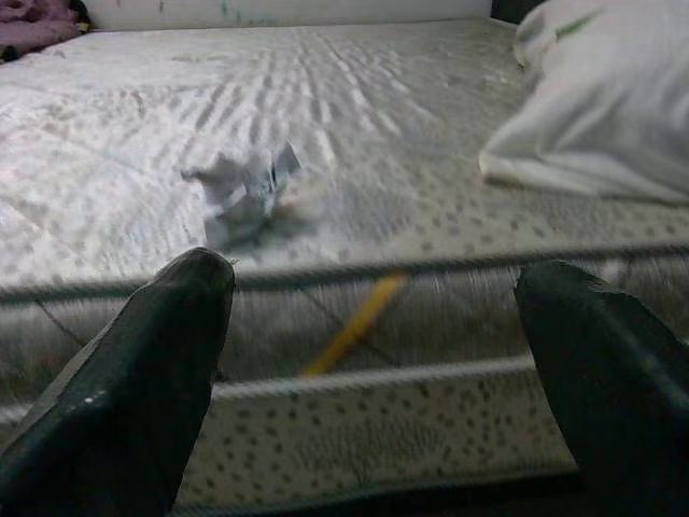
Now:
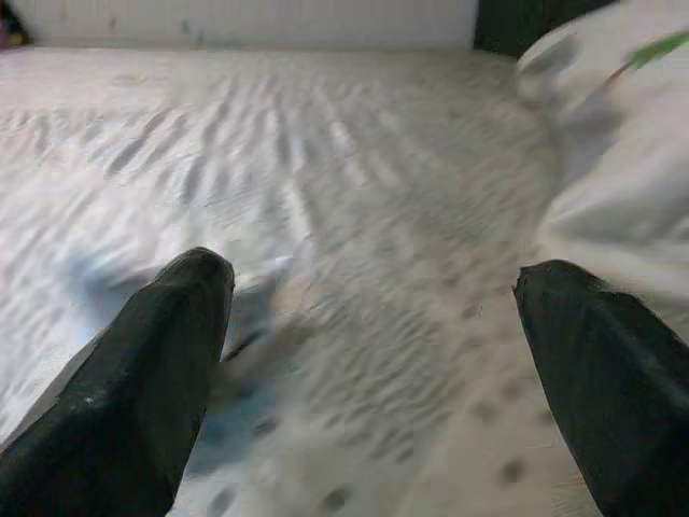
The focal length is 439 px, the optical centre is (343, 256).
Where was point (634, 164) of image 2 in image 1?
[535, 106]
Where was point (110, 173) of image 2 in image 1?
[197, 129]
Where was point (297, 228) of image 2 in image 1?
[325, 155]
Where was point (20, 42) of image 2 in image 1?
[87, 29]
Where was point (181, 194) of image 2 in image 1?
[248, 139]
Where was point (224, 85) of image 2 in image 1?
[264, 61]
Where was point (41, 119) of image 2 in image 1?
[134, 93]
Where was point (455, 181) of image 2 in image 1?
[439, 128]
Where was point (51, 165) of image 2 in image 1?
[155, 124]
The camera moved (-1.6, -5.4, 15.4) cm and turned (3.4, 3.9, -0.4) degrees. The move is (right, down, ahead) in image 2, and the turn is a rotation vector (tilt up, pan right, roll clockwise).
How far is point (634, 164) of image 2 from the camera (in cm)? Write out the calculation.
Match in image 1: (535, 106)
Lens distortion: small
With the camera's turn undone = (535, 106) rotated by (-3.4, -3.9, 0.4) degrees = (498, 139)
Disparity in x = 498 − 634 = -136 px
Pixels from centre = 498 − 343 = 155 px
Depth = (focal length × move right − pixels from centre × move ahead) / disparity = (439 × (-1.6) − 155 × 15.4) / (-136) = (-702.4 − 2387) / (-136) = -3089.4 / (-136) = 22.7 cm
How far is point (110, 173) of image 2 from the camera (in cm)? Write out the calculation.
Match in image 1: (197, 129)
Lens distortion: small
With the camera's turn undone = (197, 129) rotated by (-3.4, -3.9, 0.4) degrees = (166, 153)
Disparity in x = 166 − 110 = 56 px
Pixels from centre = 166 − 343 = -177 px
Depth = (focal length × move right − pixels from centre × move ahead) / disparity = (439 × (-1.6) − (-177) × 15.4) / 56 = (-702.4 − (-2725.8)) / 56 = 2023.4 / 56 = 36.1 cm
